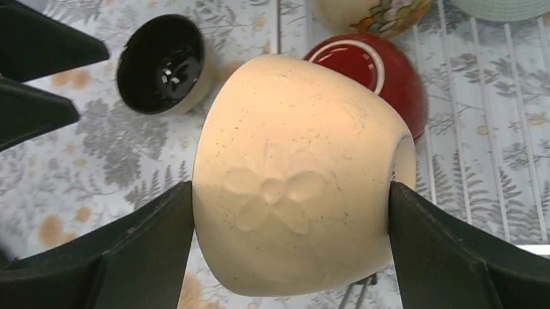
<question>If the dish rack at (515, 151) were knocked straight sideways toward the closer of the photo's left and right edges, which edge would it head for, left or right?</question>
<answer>Right</answer>
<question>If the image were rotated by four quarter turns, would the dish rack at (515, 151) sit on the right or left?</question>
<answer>Right</answer>
